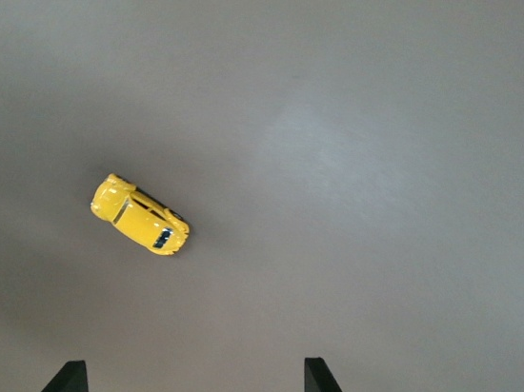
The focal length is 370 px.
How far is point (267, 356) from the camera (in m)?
0.430
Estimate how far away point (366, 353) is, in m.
0.423
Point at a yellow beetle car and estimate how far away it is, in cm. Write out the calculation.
Location: (120, 204)
Edges: (97, 188), (182, 244)
Span in pixels = √((182 − 97)² + (244 − 188)²) = 102 px
Real span ≈ 10.1 cm
Depth = focal length × real span / span in pixels = 370 × 10.1 / 102 = 36.6 cm
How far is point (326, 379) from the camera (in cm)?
12.8
